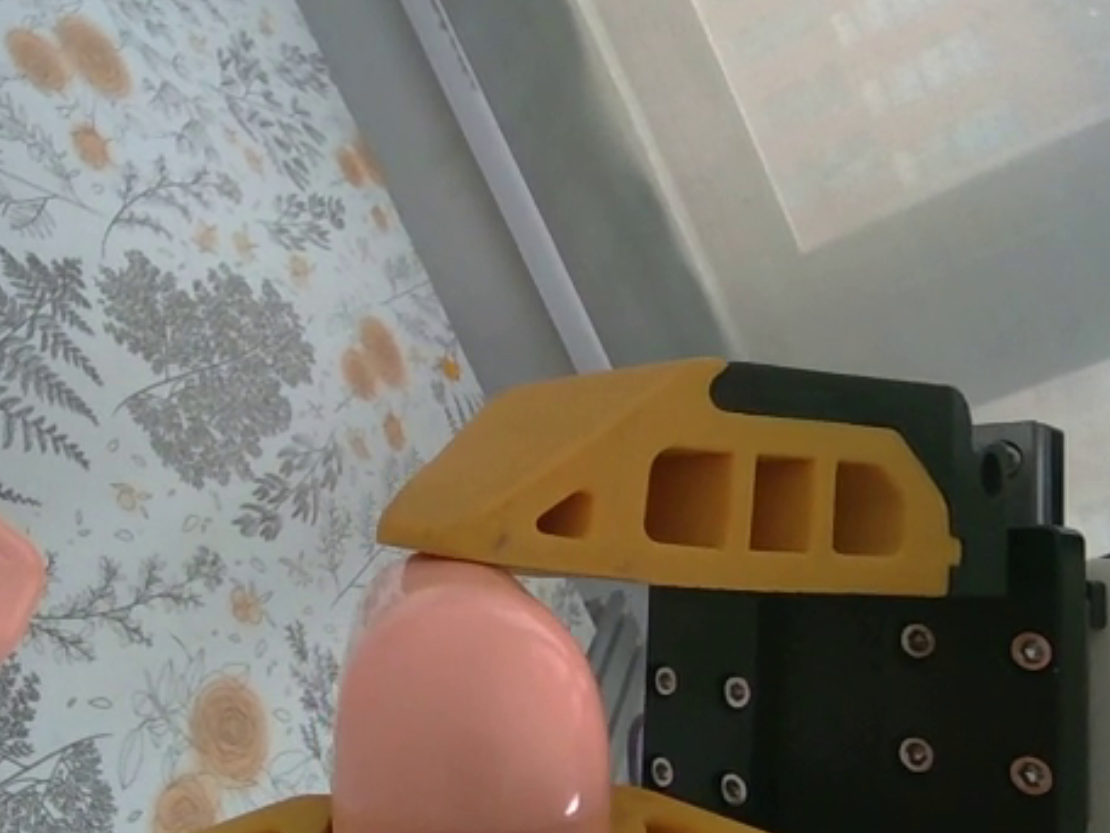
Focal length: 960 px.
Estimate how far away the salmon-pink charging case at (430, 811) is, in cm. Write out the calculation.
Actual span ≈ 2.0 cm
Edge pixels: (331, 811), (608, 811)
Span in pixels = 608 - 331 = 277 px
Distance = focal length * actual span / span in pixels = 960 * 2.0 / 277 = 6.9 cm
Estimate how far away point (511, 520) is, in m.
0.095
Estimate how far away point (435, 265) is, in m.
0.698
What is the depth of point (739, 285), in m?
0.730
